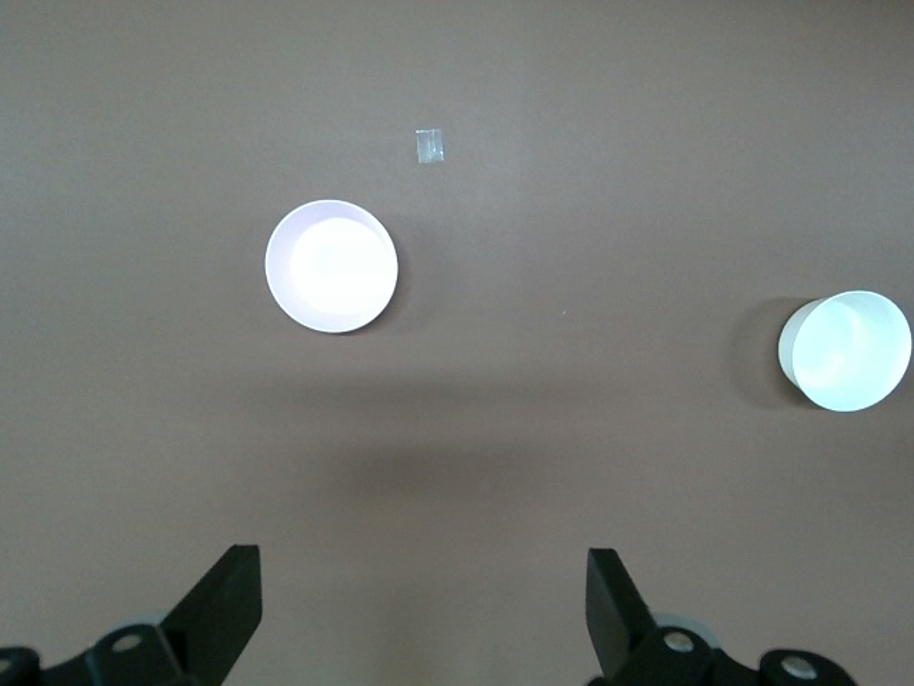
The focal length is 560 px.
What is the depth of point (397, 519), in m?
0.590
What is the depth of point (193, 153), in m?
0.523
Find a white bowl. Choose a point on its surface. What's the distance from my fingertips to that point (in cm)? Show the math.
Where the fingertips would meet: at (426, 558), depth ≈ 16.4 cm
White bowl: at (332, 256), depth ≈ 54.2 cm
Ahead = object depth - fingertip depth = 54.2 - 16.4 = 37.8 cm
Right of the fingertips ≈ -11.6 cm
Down from the fingertips ≈ -15.3 cm
Distance = √(ahead² + right² + down²) = √(37.8² + (-11.6)² + (-15.3)²) = 42.4 cm
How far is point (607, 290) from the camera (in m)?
0.558
